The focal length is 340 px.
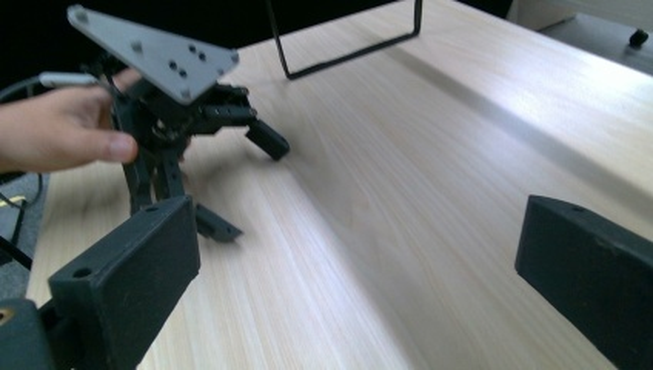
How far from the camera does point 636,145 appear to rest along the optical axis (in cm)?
24.5

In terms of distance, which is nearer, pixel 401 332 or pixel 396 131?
pixel 401 332

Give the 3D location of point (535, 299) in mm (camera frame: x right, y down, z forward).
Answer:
(113, 61, 178)

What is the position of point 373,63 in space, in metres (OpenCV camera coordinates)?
(0.054, -0.137, 0.375)

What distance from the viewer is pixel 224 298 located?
0.654ft

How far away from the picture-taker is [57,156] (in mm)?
219

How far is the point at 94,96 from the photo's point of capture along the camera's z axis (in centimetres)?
22.6

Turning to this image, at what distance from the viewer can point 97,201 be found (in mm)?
273

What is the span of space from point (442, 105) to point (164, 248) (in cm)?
28.8

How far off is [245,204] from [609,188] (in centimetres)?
25.2

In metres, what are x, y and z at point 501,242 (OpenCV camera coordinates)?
(0.108, 0.035, 0.204)

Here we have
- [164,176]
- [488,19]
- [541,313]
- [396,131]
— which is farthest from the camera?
[488,19]

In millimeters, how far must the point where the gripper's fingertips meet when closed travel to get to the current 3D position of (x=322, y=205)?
131

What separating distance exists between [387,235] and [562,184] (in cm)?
12.9

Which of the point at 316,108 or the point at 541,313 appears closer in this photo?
the point at 541,313

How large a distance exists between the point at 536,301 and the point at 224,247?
0.619 ft

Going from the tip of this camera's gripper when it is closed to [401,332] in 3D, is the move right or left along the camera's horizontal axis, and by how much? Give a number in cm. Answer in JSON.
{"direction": "right", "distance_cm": 3.1}

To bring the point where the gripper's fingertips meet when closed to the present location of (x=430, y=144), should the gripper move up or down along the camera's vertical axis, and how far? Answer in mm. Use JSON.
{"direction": "up", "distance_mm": 42}

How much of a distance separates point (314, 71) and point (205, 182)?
184 millimetres

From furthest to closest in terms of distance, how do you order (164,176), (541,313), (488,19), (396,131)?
(488,19) → (396,131) → (164,176) → (541,313)

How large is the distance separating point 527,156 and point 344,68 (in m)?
0.21

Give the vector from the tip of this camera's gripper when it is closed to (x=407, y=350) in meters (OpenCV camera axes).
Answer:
(0.032, 0.075, 0.055)

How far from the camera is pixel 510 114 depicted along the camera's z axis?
0.29m

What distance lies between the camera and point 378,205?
23.6 centimetres

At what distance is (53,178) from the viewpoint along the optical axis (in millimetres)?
301

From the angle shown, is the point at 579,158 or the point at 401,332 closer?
the point at 401,332

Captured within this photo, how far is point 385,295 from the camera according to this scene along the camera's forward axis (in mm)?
189
